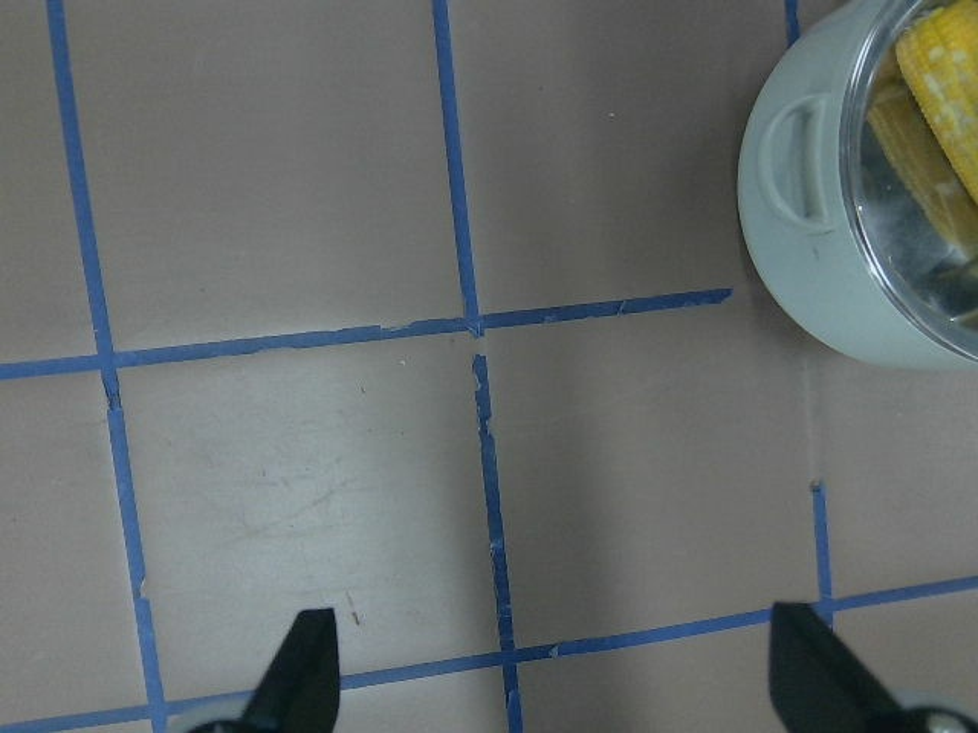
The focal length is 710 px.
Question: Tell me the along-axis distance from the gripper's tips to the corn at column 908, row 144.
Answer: 32.0 cm

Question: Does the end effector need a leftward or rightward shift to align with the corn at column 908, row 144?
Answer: right

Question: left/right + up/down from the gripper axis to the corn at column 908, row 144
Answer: right: 26.0 cm / up: 17.2 cm

